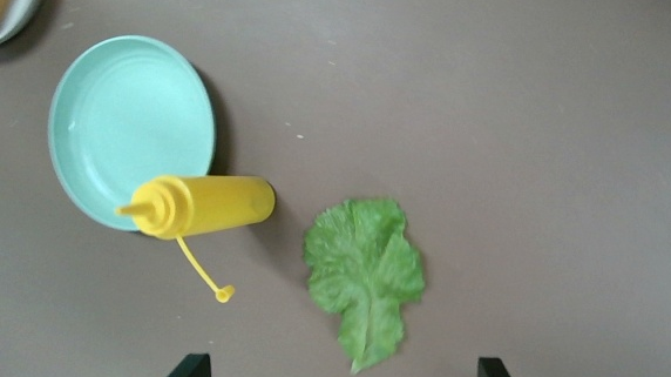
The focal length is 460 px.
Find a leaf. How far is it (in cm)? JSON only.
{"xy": [366, 269], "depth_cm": 42.9}
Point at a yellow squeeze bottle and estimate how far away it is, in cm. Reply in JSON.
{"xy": [176, 208], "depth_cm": 31.8}
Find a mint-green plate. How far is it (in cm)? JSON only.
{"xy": [131, 116], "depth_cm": 48.4}
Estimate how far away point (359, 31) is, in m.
0.43
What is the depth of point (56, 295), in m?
0.53
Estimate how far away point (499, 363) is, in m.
0.14
